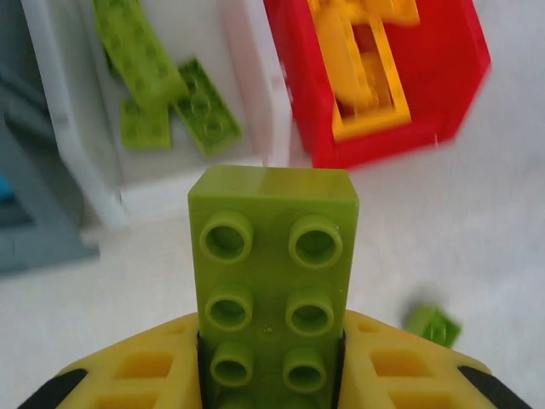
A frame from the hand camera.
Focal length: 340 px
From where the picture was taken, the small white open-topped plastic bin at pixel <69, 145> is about 16.1 centimeters away.
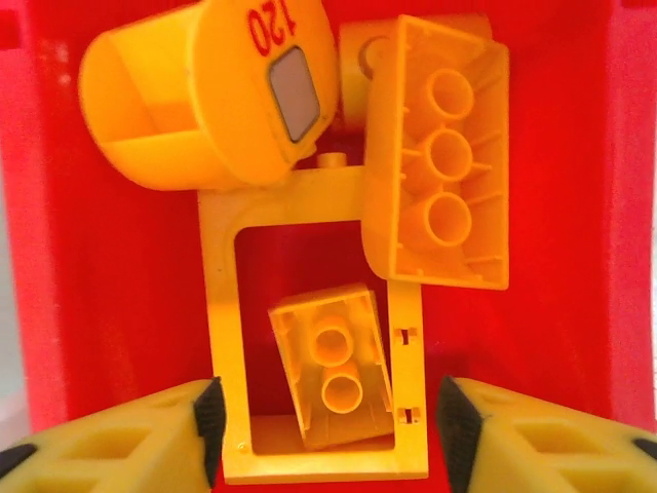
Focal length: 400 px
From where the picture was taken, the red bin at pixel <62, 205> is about 7.7 centimeters away.
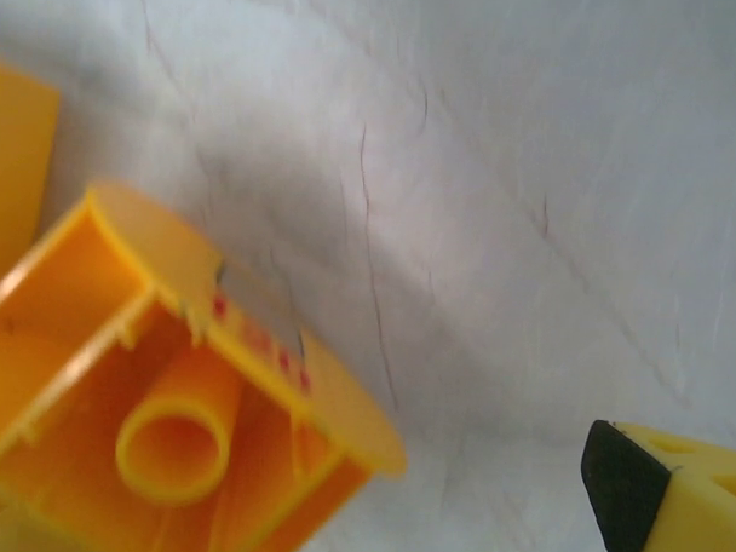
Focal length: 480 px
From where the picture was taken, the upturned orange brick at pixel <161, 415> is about 5.8 centimeters away.
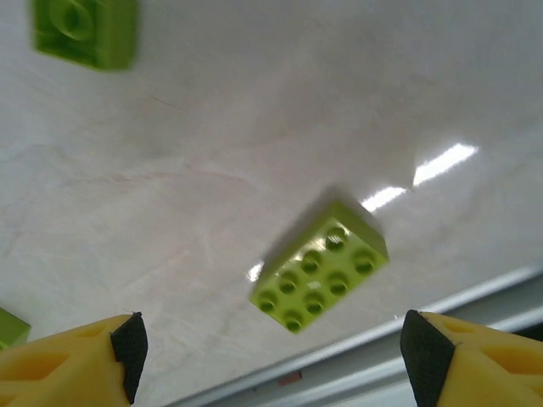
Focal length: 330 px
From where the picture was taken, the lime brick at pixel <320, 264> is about 14.7 centimeters away.
